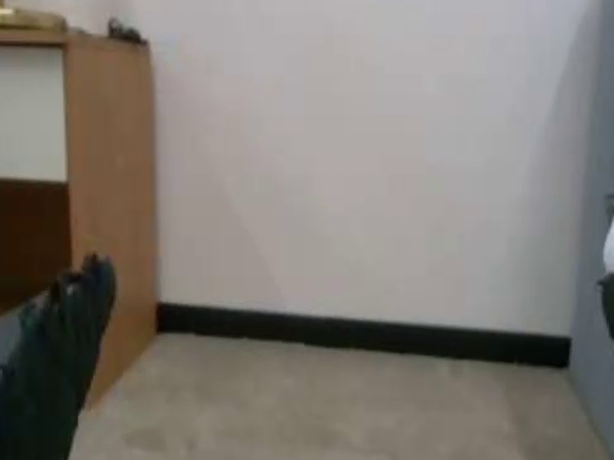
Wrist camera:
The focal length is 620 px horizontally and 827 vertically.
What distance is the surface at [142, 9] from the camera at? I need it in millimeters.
1236

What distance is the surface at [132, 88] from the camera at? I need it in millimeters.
1140

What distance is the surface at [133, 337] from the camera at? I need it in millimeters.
1152

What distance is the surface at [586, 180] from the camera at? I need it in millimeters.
1123

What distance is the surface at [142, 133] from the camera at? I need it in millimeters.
1181

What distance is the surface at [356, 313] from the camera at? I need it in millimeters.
1244

